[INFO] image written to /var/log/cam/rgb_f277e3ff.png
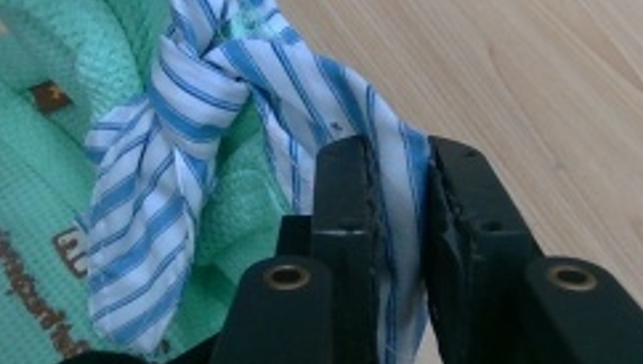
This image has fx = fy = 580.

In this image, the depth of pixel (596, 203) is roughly 22.1cm.
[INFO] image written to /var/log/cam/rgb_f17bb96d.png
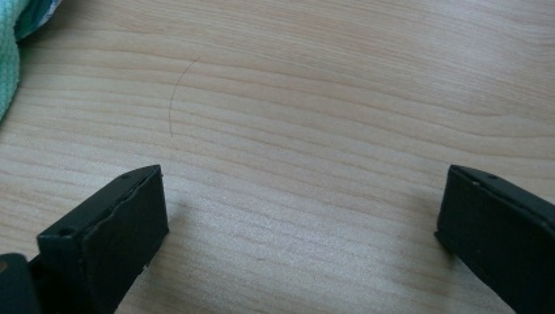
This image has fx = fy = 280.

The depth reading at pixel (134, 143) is 10.9cm.
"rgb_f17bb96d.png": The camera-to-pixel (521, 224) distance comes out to 5.9cm.
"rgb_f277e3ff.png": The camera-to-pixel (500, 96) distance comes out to 23.1cm.
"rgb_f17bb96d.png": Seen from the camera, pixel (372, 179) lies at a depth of 10.2cm.
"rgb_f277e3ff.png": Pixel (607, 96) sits 24.0cm from the camera.
